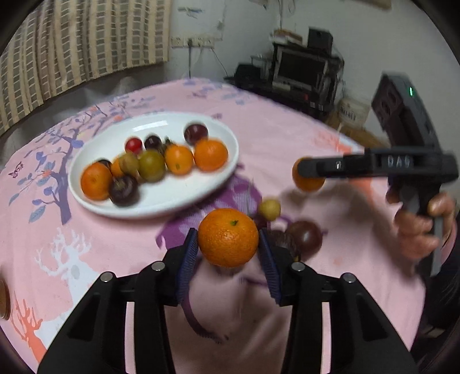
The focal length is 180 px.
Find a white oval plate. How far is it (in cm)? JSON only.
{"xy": [173, 194], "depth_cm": 20.2}
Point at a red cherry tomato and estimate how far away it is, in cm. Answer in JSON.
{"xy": [133, 144], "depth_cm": 23.8}
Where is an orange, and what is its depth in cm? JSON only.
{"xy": [227, 234], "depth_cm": 10.6}
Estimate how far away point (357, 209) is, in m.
0.207
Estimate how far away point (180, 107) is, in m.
0.427
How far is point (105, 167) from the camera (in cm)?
16.9
